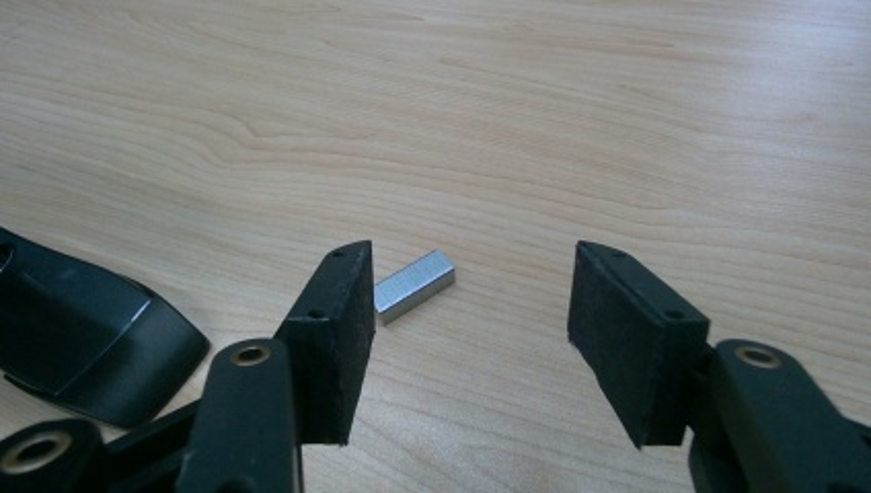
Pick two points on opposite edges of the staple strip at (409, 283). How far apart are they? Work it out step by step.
Real span ≈ 1.5 cm
Opposite edges: (401, 269), (421, 302)
Span in the image = √((421 − 401)² + (302 − 269)²) = 39 px
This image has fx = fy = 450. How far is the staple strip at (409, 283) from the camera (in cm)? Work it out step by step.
Distance = focal length × real span / span in the image = 450 × 1.5 / 39 = 17.3 cm
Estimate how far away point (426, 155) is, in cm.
23.7
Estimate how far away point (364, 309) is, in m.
0.096
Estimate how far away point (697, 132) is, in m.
0.233
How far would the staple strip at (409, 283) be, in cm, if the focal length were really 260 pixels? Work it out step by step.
Distance = focal length × real span / span in the image = 260 × 1.5 / 39 = 10.0 cm
